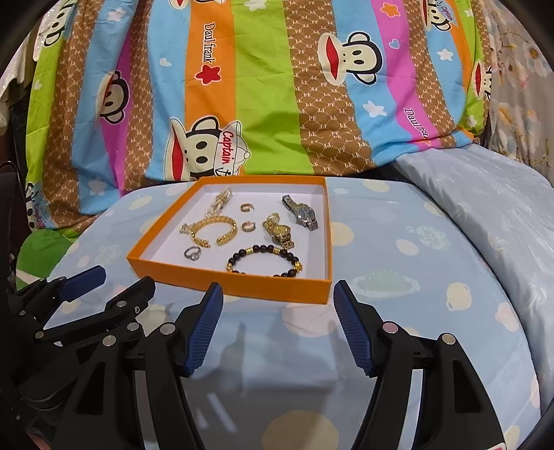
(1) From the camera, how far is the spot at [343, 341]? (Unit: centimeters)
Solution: ~14.6 centimeters
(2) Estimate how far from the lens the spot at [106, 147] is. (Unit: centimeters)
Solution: ~45.9 centimeters
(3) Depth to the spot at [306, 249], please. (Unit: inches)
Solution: ~9.3 inches
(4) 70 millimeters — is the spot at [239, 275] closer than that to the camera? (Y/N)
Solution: N
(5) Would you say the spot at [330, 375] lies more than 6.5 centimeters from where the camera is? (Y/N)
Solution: Y
